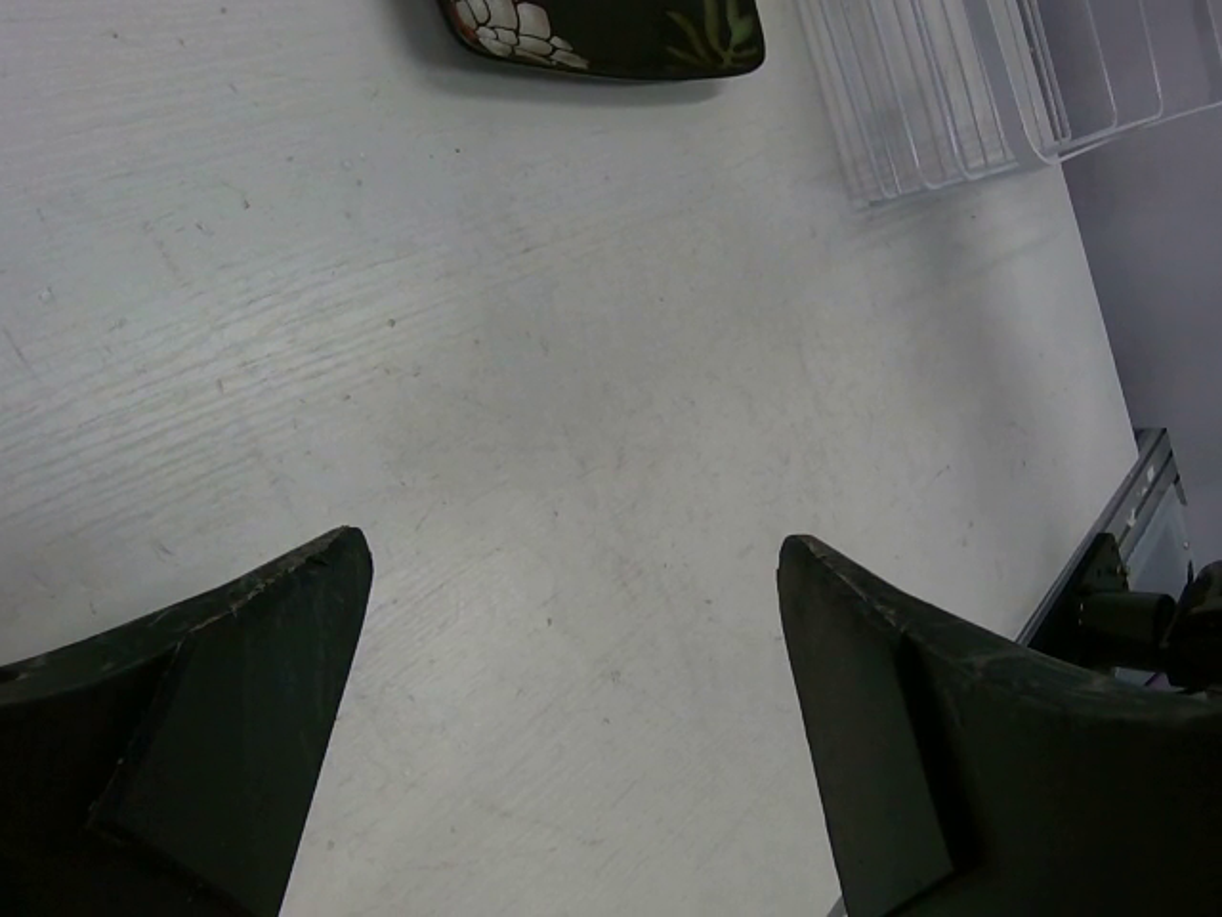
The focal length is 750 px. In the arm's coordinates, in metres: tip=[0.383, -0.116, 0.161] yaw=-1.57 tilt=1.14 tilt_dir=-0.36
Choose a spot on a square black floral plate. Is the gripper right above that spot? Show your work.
Square black floral plate: pixel (631, 39)
Where the gripper would land: (331, 555)
Error right in the picture: about 0.122 m
Error up in the picture: about 0.245 m
Picture right, in the arm's axes = (cos(yaw), sin(yaw)) = (cos(-1.57), sin(-1.57)) = (0.001, -1.000)
Picture up, in the arm's axes = (-sin(yaw), cos(yaw)) = (1.000, 0.001)
Move = error right * picture right + error up * picture up = 0.122 * (0.001, -1.000) + 0.245 * (1.000, 0.001) = (0.245, -0.122) m
Target = tip + move = (0.383, -0.116) + (0.245, -0.122) = (0.628, -0.238) m
Length of the move = sqrt(0.245^2 + (-0.122)^2) = 0.274 m
Lined up (within 0.02 m)? 0.274 >= 0.02, so no
